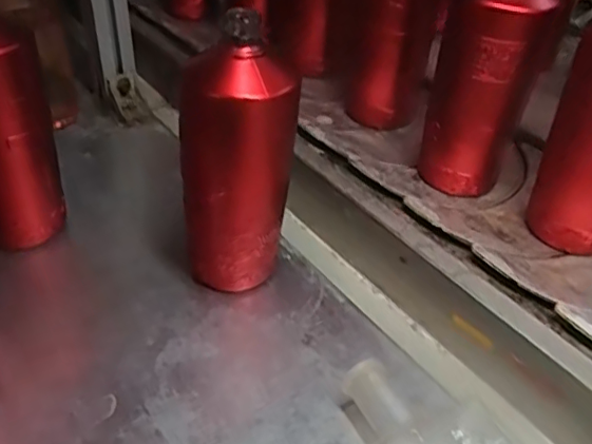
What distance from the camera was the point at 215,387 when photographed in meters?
0.419

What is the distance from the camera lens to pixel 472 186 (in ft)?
1.840

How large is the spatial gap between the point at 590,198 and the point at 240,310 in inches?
11.31

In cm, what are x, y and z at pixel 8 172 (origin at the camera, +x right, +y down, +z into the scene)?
(-22.1, -3.8, 44.8)

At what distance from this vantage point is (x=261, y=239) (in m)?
0.459

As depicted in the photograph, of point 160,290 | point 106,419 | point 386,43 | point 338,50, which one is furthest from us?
point 338,50

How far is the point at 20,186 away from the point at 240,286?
7.55 inches

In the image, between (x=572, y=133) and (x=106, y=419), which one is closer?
(x=106, y=419)

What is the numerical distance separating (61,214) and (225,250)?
0.164 metres

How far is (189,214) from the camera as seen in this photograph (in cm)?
46.3

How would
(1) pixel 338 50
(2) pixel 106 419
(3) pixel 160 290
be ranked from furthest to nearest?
(1) pixel 338 50, (3) pixel 160 290, (2) pixel 106 419

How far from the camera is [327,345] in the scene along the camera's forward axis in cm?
45.5

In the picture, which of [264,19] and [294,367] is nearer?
[294,367]

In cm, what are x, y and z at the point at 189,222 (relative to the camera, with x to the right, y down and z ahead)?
(-8.5, 0.0, 47.1)

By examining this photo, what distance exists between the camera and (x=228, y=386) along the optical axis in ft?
1.378

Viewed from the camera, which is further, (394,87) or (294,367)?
(394,87)

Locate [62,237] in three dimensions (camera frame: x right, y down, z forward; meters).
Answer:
(-0.205, 0.014, 0.518)

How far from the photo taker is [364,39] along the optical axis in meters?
0.664

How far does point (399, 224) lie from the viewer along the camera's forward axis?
51.0cm

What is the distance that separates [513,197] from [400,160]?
110mm

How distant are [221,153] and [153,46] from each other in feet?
1.421

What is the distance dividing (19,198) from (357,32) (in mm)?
415

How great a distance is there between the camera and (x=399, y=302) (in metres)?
0.531
